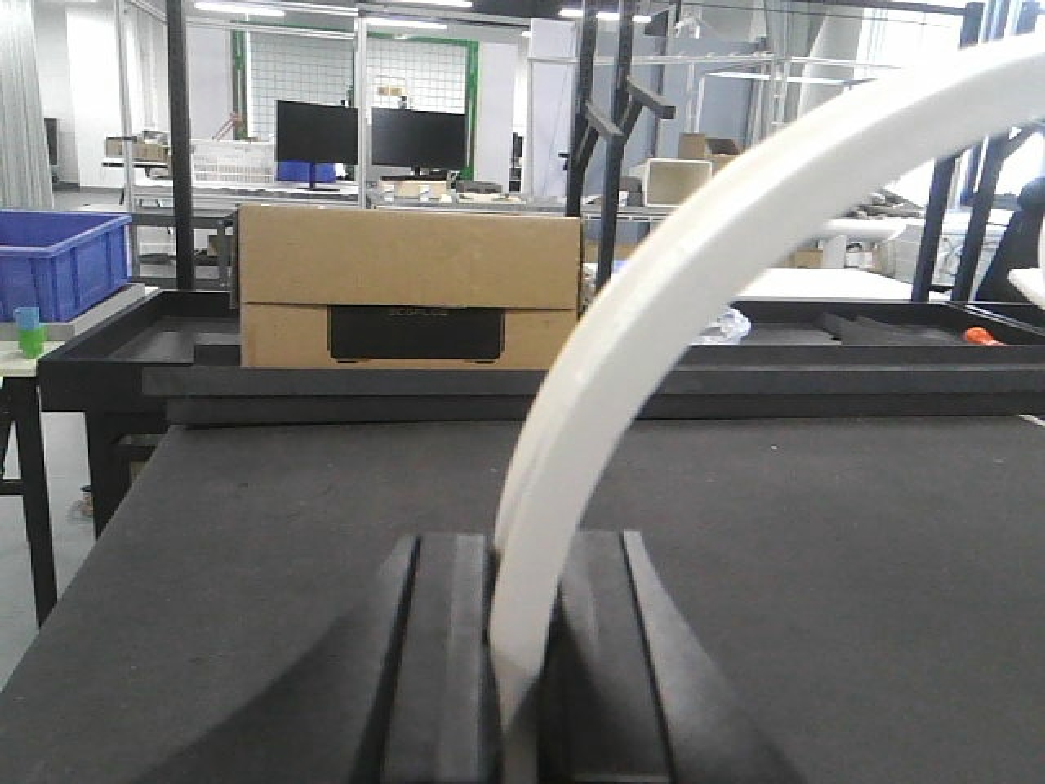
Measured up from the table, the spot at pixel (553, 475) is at 37.3 cm.
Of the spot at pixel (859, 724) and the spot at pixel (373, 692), the spot at pixel (859, 724) is lower.
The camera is 40.8 cm above the table.
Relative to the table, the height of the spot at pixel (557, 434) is 37.7 cm.
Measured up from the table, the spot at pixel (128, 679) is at 0.0 cm.
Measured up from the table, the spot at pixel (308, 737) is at 35.7 cm.
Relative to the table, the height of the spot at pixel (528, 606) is 35.9 cm.
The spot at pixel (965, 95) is 41.2 cm above the table.
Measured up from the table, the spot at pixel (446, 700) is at 35.6 cm.
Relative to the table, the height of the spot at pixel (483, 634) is 35.7 cm.
